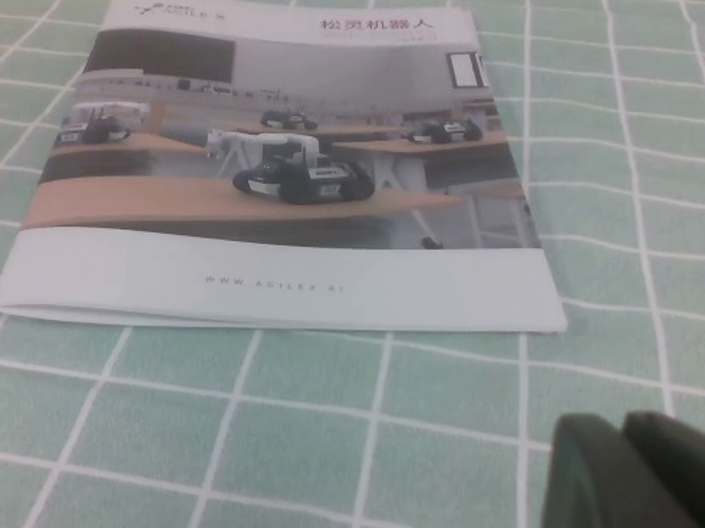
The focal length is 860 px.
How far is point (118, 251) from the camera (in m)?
0.34
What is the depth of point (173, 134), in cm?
40.9
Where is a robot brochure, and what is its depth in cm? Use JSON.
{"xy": [272, 167], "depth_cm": 39.3}
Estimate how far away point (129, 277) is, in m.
0.33
